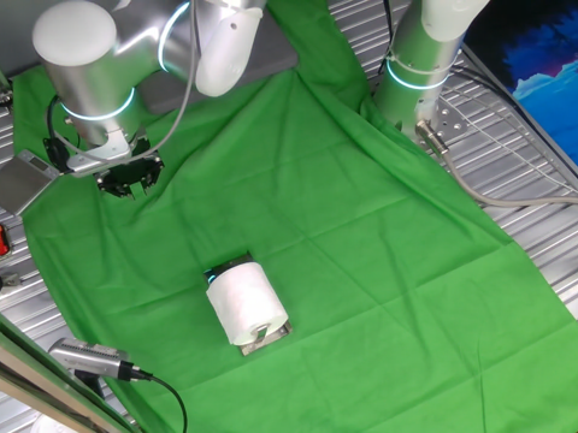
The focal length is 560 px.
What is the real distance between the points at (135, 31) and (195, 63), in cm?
7.9
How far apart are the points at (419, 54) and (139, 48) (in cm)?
54.6
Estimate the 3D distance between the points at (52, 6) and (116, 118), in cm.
17.9
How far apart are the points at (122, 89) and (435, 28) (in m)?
0.544
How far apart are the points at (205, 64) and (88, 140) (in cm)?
22.8
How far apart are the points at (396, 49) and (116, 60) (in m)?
0.574
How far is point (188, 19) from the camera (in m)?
0.685
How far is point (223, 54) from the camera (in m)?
0.684
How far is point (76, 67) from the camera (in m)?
0.647
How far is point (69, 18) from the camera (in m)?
0.611
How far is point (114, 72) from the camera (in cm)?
68.7
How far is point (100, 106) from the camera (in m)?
0.721
